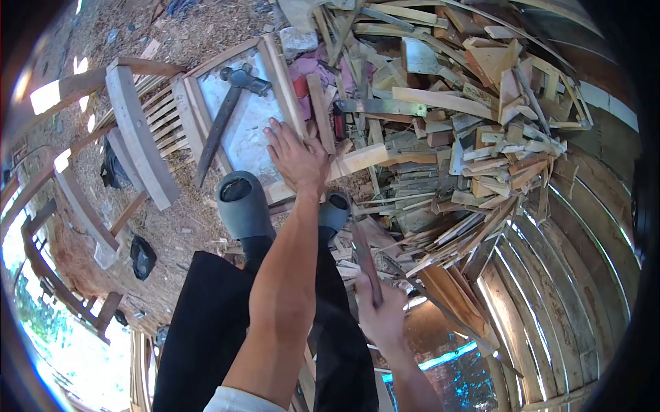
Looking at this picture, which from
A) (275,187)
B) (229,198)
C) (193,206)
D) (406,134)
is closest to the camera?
(229,198)

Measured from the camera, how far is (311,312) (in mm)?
211

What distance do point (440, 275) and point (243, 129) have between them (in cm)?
107.8

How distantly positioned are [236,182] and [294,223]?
173mm

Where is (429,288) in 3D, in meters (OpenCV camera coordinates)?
(0.553, 0.432, 0.963)

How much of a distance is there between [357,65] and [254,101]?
32.9 cm

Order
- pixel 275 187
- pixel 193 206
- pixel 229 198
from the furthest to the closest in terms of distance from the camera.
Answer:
pixel 193 206 → pixel 275 187 → pixel 229 198

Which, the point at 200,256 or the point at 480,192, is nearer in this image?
the point at 200,256

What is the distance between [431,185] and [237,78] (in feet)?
2.115

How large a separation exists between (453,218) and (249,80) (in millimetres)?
834

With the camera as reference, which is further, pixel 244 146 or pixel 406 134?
pixel 406 134

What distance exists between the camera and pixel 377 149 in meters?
0.401

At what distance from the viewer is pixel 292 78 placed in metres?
0.538

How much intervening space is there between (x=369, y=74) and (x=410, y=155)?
27.3cm

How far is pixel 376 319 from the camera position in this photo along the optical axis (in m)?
0.244

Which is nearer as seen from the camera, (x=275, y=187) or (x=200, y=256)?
(x=200, y=256)

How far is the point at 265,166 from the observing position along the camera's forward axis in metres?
0.447

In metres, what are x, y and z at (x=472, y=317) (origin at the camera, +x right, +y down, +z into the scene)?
(0.725, 0.546, 0.748)

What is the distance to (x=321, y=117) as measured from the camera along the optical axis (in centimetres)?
59.1

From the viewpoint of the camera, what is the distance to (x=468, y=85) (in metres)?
0.341

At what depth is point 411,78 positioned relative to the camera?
0.504 metres

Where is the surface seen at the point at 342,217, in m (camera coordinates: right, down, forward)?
(0.066, 0.041, 0.795)

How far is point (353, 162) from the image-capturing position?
41.2 cm
